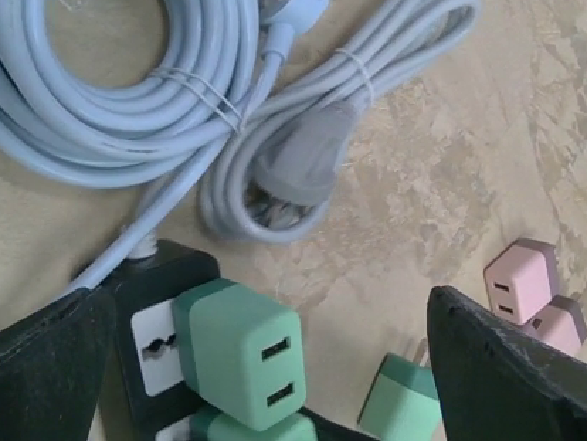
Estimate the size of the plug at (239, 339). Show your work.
True size ≈ 5.1 cm
Edges: (233, 282), (249, 426)
Size in the image = √((249 − 233)² + (426 − 282)²) = 145 px
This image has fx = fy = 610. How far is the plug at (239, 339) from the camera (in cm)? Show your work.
Depth = focal length × true size ÷ size in the image = 610 × 5.1 ÷ 145 = 21.5 cm
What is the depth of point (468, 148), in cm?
38.0
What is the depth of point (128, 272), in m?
0.223
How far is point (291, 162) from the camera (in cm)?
25.1
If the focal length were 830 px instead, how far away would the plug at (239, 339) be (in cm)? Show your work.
Depth = focal length × true size ÷ size in the image = 830 × 5.1 ÷ 145 = 29.2 cm
